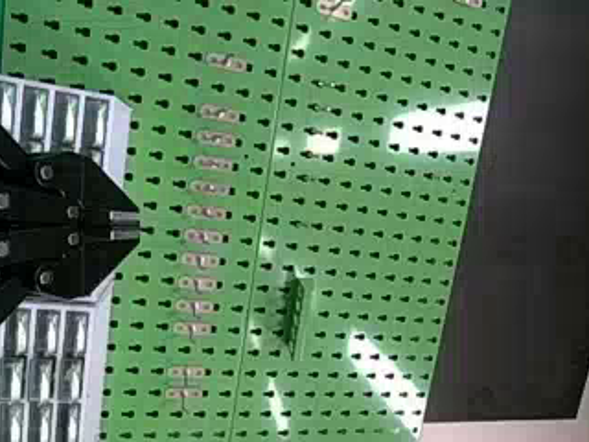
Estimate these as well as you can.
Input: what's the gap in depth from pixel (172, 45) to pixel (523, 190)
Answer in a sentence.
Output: I'd say 0.309 m.
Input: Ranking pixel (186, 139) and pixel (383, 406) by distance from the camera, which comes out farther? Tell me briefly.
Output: Pixel (383, 406).
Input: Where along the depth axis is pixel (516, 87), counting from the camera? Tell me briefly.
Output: 1.009 m from the camera.
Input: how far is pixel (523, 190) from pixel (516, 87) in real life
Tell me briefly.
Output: roughly 0.271 m
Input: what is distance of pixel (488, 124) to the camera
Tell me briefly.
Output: 1.008 m or so.
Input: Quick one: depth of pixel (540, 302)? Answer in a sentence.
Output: I'd say 1.144 m.
